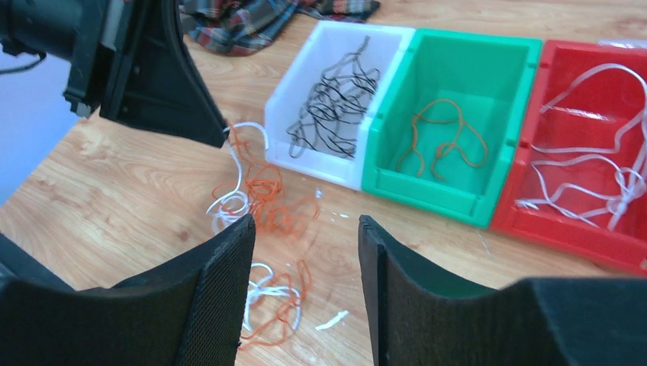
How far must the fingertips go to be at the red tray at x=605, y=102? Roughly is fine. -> 34 cm.
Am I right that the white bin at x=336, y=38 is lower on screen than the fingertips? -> No.
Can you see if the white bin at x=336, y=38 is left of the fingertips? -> No.
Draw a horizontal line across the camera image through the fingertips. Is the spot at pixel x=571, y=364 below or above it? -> Below.
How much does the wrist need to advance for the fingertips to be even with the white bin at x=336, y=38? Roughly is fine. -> 31 cm.
